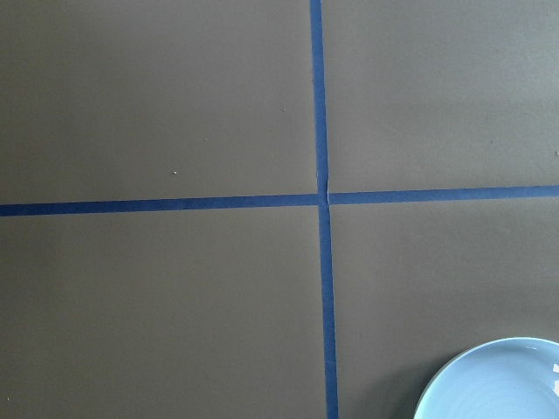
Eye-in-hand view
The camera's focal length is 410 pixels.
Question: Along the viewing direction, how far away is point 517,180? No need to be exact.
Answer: about 0.36 m

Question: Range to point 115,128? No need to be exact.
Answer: about 0.36 m

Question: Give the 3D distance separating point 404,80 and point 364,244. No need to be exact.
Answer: about 0.15 m

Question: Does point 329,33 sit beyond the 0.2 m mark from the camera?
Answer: yes

